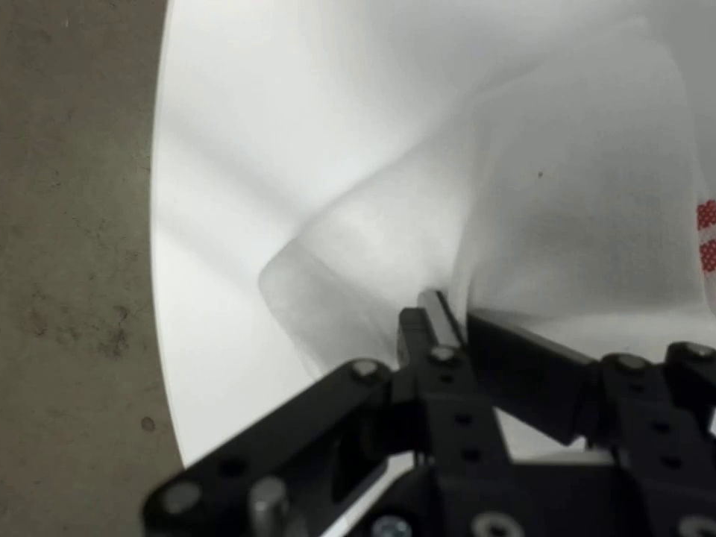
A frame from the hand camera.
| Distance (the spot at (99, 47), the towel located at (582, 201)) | 96.9 cm |
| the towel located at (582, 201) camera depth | 16.2 cm |
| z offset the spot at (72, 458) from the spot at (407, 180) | 102.9 cm |
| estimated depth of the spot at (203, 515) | 8.2 cm |
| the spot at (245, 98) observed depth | 19.4 cm |
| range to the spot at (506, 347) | 14.0 cm |
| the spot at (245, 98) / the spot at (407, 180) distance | 6.8 cm |
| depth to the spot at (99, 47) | 91.3 cm |
